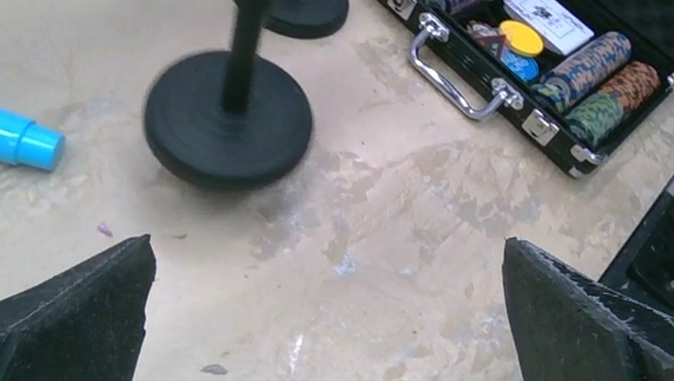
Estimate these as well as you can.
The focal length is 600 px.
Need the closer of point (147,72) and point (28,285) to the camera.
point (28,285)
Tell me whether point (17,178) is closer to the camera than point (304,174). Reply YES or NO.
YES
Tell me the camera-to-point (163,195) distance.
410 mm
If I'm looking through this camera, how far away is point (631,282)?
483 mm
